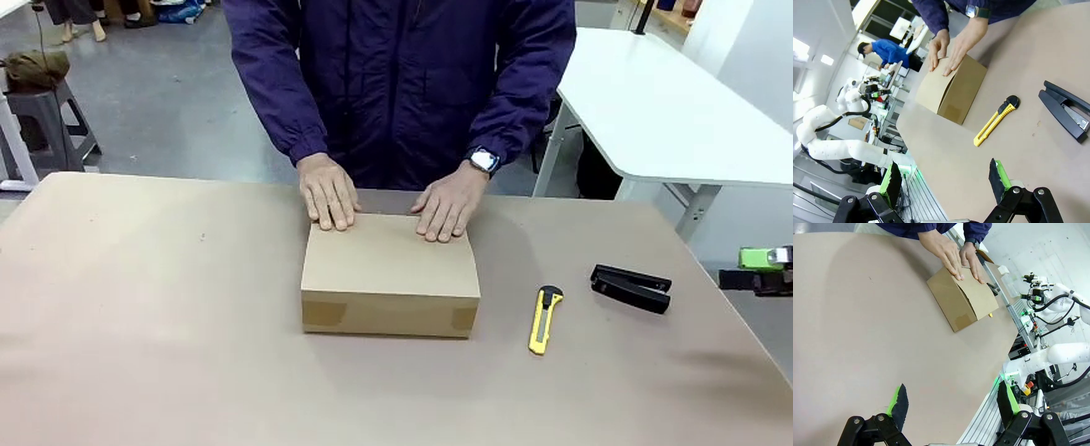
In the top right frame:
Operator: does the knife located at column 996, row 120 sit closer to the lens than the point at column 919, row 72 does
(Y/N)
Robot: Y
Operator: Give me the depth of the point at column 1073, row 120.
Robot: roughly 19.5cm
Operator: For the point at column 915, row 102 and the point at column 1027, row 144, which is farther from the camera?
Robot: the point at column 915, row 102
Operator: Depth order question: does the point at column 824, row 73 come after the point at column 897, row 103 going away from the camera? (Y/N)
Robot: Y
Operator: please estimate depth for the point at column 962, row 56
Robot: roughly 41.9cm
